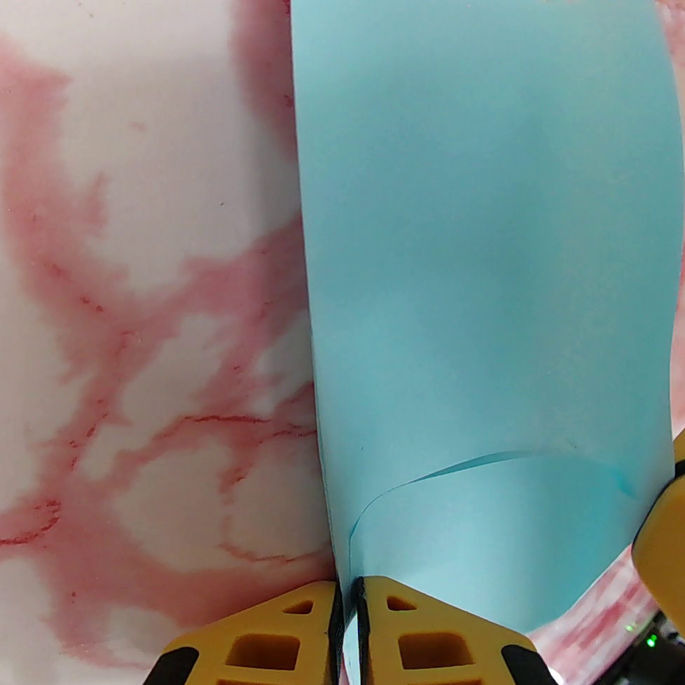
What move in the plane at right angles to the fingers makes the tool tip face the paper near (485, 280) head-on in m? Digits only. Positive means left and down.

(-0.033, -0.056)

How far away along the pointing direction is the paper near (485, 280) from the gripper fingertips in m? Digits only.

0.023

